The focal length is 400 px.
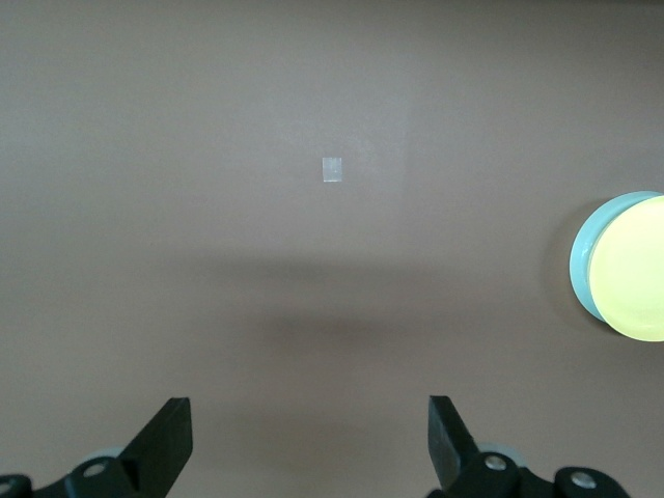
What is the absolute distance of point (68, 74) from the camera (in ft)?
1.609

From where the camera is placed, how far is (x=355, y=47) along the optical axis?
48.7cm

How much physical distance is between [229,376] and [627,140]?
600 millimetres

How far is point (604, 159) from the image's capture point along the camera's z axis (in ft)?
1.664

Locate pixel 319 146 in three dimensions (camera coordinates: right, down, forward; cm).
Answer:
(-2.0, -13.4, 50.3)

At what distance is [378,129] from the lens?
0.500 meters

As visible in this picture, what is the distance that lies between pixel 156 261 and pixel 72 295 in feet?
0.406

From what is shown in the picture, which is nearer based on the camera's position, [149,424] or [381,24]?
[149,424]

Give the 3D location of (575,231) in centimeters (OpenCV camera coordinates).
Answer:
(31.3, -2.8, 52.1)

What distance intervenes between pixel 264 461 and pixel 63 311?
0.340 meters

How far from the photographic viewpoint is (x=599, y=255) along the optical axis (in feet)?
1.617

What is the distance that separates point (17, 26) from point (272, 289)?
0.442 metres

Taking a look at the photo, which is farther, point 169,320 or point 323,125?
point 169,320

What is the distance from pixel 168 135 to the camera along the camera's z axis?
1.644ft

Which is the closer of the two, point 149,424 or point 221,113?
point 149,424

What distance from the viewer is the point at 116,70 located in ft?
1.607

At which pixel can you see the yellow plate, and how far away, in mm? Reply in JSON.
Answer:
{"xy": [635, 267], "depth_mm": 498}

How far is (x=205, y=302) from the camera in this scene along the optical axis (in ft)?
1.739
